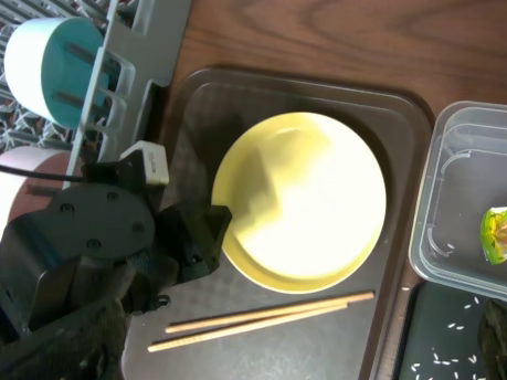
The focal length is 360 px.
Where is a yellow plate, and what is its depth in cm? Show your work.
Pixel: (298, 180)
Edges: (280, 115), (320, 288)
Apparent size = √((320 − 280)² + (288 − 115)²) = 178 px
Real size ≈ 19.2 cm
Distance = focal length × real size / apparent size = 360 × 19.2 / 178 = 38.8 cm
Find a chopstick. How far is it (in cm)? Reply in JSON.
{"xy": [294, 308], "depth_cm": 38.0}
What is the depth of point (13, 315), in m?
0.194
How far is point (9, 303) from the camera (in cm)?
19.5
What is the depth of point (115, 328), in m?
0.087
